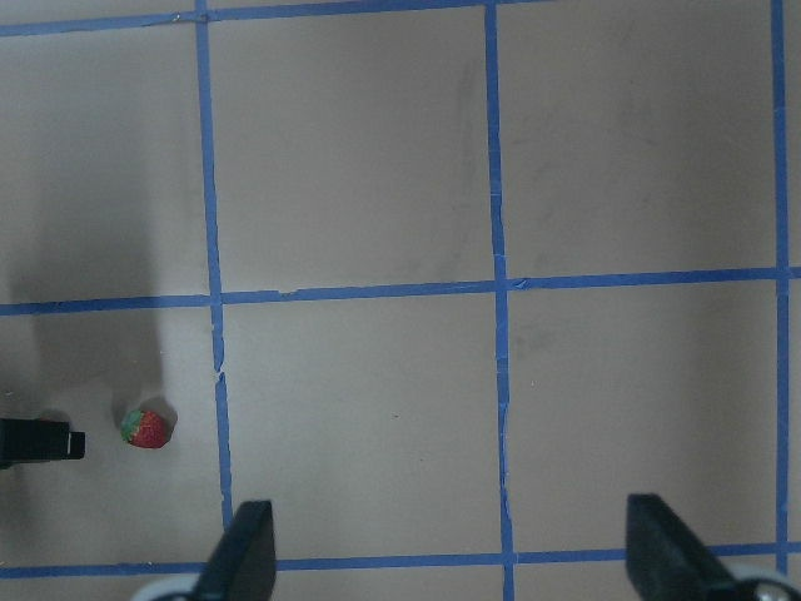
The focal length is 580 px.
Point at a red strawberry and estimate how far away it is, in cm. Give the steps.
Pixel: (145, 431)
Endpoints: (145, 411), (145, 447)
Size in pixels = 447 - 411 = 36 px
True size ≈ 2.9 cm
Depth = focal length × true size / size in pixels = 580 × 2.9 / 36 = 46.7 cm
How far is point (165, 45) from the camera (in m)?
0.484
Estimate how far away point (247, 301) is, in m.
0.494
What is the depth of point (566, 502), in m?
0.497
